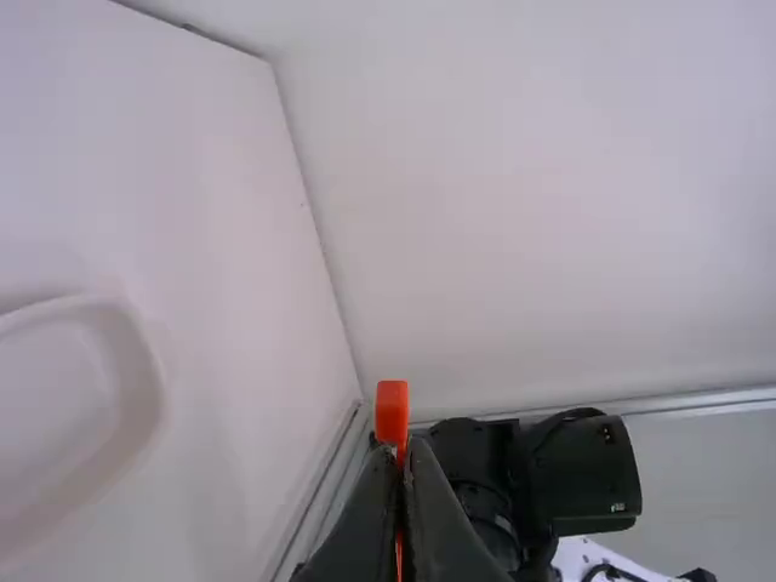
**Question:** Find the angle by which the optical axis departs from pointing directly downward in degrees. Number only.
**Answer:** 76

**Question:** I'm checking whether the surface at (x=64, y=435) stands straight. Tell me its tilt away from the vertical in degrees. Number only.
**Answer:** 89

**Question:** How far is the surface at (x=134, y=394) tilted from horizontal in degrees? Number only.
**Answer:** 63

